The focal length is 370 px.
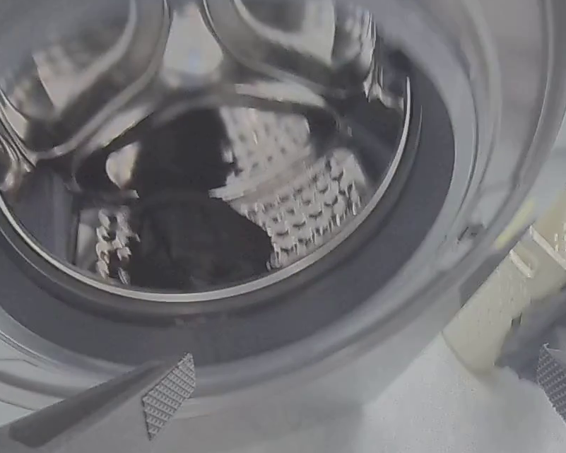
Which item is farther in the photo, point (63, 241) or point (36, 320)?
point (63, 241)

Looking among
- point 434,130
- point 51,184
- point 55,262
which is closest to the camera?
point 434,130

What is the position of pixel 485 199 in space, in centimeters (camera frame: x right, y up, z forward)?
(15.9, 1.8, 26.2)

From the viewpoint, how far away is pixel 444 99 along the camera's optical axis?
6.74 inches

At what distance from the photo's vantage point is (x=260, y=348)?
1.088ft

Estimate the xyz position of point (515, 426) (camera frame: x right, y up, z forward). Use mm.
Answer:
(465, -445, 639)

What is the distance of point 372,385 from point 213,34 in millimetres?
518

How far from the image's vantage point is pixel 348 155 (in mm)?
554

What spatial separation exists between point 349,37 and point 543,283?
0.511 m

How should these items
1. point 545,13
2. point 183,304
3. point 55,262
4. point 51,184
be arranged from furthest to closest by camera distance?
point 51,184
point 183,304
point 55,262
point 545,13

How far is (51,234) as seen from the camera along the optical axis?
0.367m

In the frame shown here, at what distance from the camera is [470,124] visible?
19.2 cm

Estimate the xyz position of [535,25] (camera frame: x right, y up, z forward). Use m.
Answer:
(0.132, 0.106, 0.147)

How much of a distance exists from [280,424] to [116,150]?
0.441 metres

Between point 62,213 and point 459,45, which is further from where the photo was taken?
point 62,213

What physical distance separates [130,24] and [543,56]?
39.0 centimetres

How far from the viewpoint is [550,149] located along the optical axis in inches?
9.13

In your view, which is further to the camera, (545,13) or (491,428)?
(491,428)

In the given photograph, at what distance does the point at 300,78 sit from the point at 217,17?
14.6 centimetres

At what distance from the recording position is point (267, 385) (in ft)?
1.253

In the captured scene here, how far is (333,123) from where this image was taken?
546mm

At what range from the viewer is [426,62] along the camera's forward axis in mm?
150

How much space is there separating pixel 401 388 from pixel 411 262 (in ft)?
1.652
